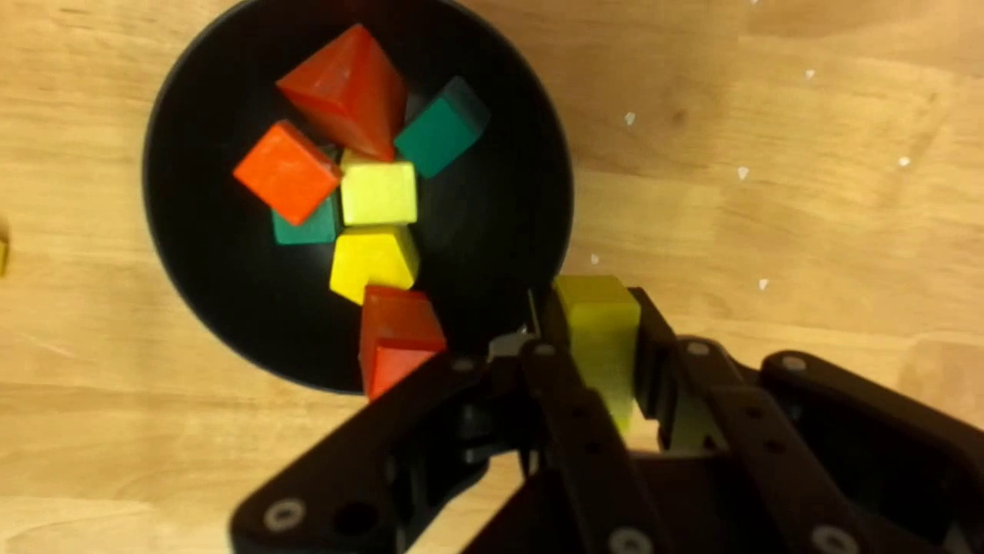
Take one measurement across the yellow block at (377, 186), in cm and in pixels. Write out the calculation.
True size ≈ 2.8 cm
Endpoints: (377, 160), (379, 223)
Size in the image = √((379 − 377)² + (223 − 160)²) = 63 px
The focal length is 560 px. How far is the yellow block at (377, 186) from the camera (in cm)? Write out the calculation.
Distance from the camera = focal length × true size ÷ size in the image = 560 × 2.8 ÷ 63 = 24.9 cm
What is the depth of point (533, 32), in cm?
27.4
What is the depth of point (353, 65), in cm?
23.3
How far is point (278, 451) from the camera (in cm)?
33.9
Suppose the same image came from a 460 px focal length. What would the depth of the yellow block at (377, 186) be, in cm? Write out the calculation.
Distance from the camera = focal length × true size ÷ size in the image = 460 × 2.8 ÷ 63 = 20.4 cm
